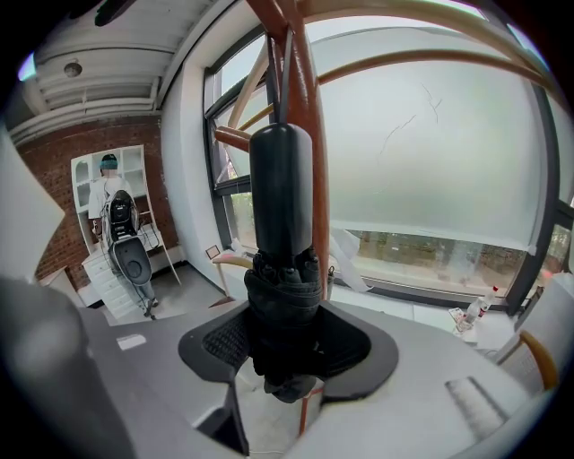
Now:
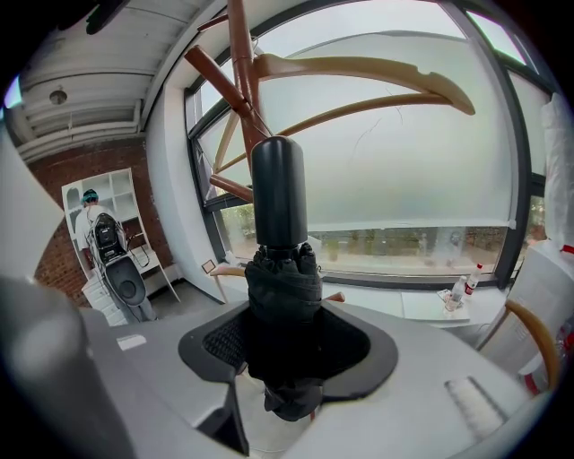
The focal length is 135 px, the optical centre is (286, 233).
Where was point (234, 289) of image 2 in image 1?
[236, 278]
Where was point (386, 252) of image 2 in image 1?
[398, 259]
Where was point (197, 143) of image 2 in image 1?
[213, 124]
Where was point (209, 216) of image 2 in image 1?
[219, 200]
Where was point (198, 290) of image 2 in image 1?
[200, 274]
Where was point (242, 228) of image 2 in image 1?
[251, 216]
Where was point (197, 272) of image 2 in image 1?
[201, 256]
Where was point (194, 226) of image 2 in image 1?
[202, 209]
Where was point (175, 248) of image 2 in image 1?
[181, 230]
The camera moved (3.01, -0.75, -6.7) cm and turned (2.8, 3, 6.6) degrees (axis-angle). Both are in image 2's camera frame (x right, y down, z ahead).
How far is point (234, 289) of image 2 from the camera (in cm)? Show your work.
Same point in image 1: (236, 278)
Lens distortion: small
With the camera's turn undone = (236, 278) rotated by (-2.8, -3, -6.6) degrees = (233, 293)
Shift in y = 293 - 289 = 4 px, too small to triangulate
Depth by eye ~ 100.4 cm
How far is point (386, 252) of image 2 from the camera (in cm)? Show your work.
Same point in image 1: (398, 259)
Lens distortion: too large to triangulate
Depth by eye ~ 80.7 cm
